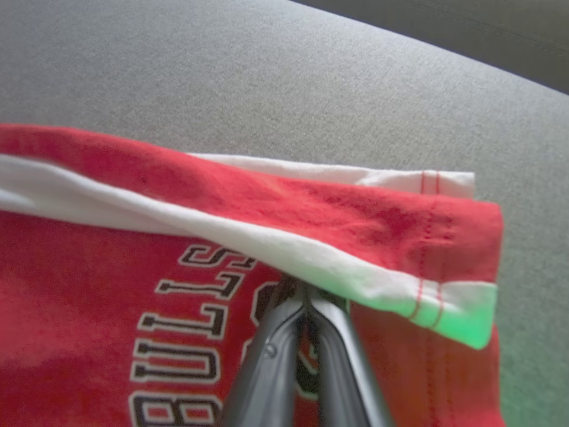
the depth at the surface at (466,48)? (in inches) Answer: Around 12.1 in.
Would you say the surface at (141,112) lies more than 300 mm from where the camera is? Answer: No.
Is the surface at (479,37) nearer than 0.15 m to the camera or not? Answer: No.
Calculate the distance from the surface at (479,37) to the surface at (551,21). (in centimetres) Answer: Around 6.3 cm.
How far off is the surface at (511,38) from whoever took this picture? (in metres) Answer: Around 0.285 m.
